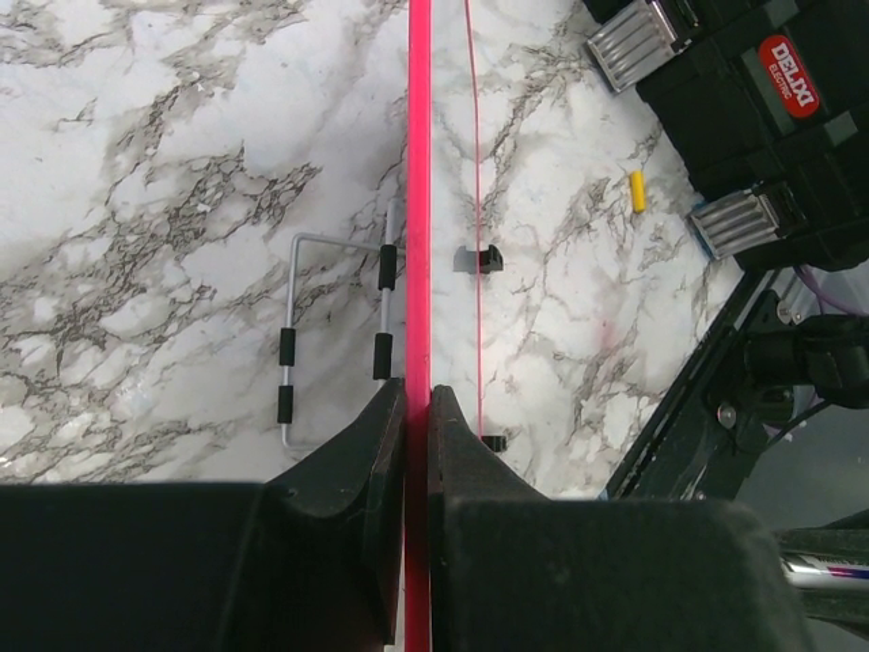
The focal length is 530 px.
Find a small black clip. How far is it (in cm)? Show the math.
Location: (466, 258)
Edge pixels: (454, 259), (503, 259)
Apparent size = 503 - 454 = 49 px
Actual size ≈ 4.1 cm
Distance = focal length * actual size / apparent size = 530 * 4.1 / 49 = 44.3 cm
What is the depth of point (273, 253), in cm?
37.7
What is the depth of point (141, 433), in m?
0.326
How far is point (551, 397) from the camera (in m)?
0.480
